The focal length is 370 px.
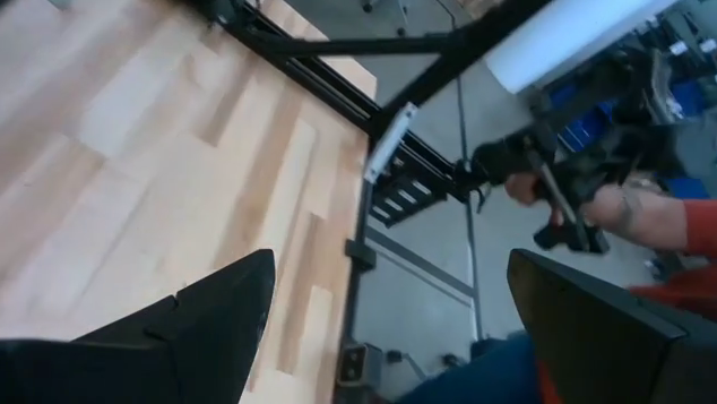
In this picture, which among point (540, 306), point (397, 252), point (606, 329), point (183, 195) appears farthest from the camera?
point (397, 252)

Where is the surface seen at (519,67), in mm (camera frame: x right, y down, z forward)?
(1661, -1386, 3753)

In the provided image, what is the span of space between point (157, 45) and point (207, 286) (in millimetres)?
530

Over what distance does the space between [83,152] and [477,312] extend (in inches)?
82.58

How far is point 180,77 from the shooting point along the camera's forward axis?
0.492 m

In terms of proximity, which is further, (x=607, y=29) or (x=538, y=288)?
(x=607, y=29)

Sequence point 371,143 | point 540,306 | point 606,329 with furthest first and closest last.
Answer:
point 371,143
point 540,306
point 606,329

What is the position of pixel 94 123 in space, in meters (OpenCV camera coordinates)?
(-0.285, -0.084, 0.394)

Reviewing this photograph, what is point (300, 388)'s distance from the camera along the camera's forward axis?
1.317ft

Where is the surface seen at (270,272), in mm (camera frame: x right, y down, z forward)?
(-25, 20, 105)

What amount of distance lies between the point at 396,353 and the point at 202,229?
1.379 meters

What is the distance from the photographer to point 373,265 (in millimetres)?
546

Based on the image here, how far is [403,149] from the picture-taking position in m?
0.765

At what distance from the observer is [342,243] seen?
0.542 m

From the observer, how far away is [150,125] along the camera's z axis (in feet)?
1.427

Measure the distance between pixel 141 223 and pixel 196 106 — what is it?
184 millimetres

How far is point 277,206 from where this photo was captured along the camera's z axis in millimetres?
499

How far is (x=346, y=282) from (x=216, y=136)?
0.265m

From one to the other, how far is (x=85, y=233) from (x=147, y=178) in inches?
3.39

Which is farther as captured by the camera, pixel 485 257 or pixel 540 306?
pixel 485 257

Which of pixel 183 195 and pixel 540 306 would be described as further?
pixel 183 195

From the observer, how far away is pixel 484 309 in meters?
2.156

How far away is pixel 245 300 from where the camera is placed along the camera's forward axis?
8.6 cm
